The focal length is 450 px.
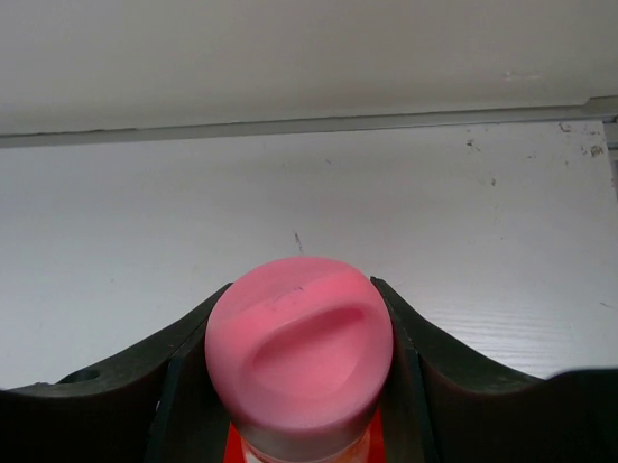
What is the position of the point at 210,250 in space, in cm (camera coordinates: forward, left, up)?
(41.3, 9.1, -1.8)

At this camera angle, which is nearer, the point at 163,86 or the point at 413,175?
the point at 413,175

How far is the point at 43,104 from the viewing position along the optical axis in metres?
0.513

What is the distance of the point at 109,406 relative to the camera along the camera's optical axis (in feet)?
0.187

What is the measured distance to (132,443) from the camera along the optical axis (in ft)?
0.209

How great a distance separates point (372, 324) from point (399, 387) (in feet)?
0.052

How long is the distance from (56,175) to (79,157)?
0.104 ft

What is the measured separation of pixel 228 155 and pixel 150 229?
10.7 cm

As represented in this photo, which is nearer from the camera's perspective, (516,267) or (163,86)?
(516,267)

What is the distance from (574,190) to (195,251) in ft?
1.092

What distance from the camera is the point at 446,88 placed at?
406mm

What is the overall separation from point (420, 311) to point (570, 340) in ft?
0.350

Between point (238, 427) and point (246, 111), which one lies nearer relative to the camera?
point (238, 427)

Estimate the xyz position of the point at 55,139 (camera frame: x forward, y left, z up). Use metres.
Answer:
(0.540, 0.305, 0.111)

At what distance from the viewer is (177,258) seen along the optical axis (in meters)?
0.417

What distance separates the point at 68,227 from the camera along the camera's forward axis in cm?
46.7

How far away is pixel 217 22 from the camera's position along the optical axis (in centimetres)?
37.7

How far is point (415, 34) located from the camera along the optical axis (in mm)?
359

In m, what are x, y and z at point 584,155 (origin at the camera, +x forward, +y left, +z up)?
(0.365, -0.233, 0.065)

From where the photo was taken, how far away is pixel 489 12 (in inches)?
13.10

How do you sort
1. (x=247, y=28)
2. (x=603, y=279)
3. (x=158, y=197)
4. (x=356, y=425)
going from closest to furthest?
(x=356, y=425)
(x=603, y=279)
(x=247, y=28)
(x=158, y=197)

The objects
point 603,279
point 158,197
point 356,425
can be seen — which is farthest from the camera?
point 158,197

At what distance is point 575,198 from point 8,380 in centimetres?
51.6
